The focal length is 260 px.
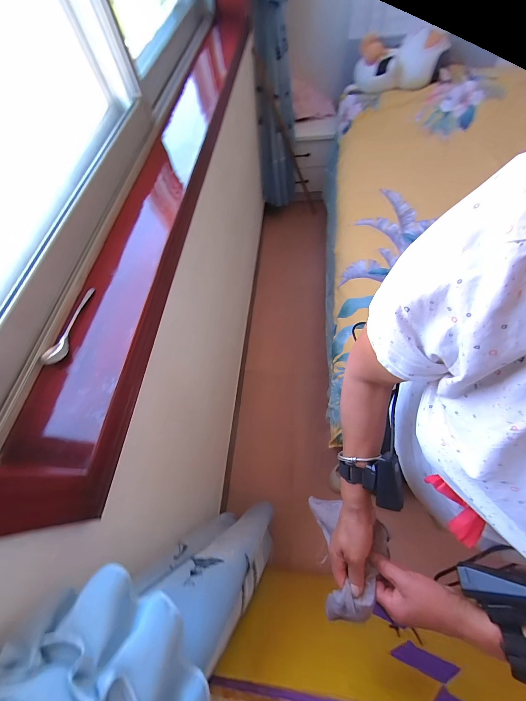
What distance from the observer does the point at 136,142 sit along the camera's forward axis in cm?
63.9

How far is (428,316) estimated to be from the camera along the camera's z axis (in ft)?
0.654

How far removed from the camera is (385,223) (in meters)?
1.050

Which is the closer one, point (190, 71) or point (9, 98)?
point (9, 98)

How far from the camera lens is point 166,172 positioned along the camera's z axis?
822 millimetres

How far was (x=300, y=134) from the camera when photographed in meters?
1.505

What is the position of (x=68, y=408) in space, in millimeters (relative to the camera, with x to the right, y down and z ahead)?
(-282, 85, 383)

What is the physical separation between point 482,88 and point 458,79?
109 millimetres

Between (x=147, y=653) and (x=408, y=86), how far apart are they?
1.859 metres

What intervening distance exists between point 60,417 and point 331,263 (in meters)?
1.278

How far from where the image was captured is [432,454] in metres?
0.274

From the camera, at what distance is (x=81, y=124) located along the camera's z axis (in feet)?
2.327

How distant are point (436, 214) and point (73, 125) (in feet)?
5.853

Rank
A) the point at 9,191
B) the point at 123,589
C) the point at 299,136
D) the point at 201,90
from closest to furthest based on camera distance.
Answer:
the point at 123,589 → the point at 9,191 → the point at 201,90 → the point at 299,136

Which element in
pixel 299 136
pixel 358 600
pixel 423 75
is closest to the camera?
pixel 358 600

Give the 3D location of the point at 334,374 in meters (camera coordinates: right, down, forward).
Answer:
(0.246, 0.083, 0.909)

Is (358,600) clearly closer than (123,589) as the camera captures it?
No

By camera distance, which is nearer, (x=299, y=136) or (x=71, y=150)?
(x=71, y=150)

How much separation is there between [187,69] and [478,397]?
1637mm

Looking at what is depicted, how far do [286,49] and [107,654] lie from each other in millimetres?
1776

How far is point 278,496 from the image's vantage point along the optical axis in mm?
1351

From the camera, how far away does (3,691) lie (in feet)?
0.600

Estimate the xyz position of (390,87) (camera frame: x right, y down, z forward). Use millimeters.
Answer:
(575, -1187, 1193)
